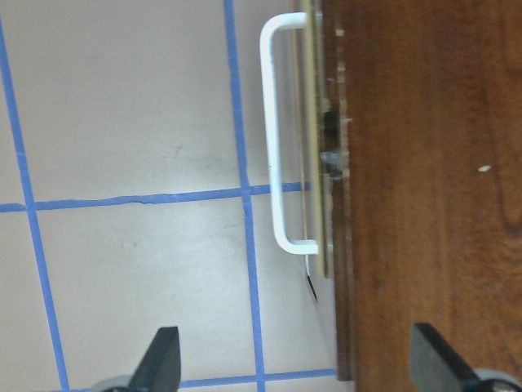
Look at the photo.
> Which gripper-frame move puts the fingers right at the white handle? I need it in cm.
right: 0.9 centimeters, up: 16.4 centimeters and forward: 11.1 centimeters
